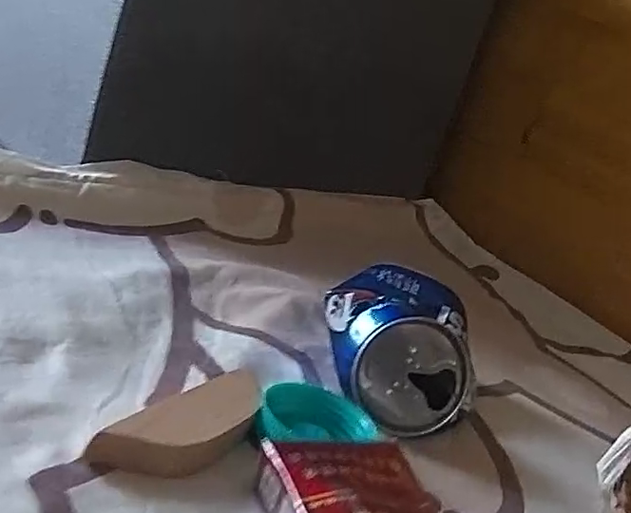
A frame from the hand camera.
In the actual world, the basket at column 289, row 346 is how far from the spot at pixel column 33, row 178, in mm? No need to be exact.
no basket visible
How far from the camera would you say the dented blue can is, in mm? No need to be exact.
about 313mm
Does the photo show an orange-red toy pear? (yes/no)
no
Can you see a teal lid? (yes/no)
yes
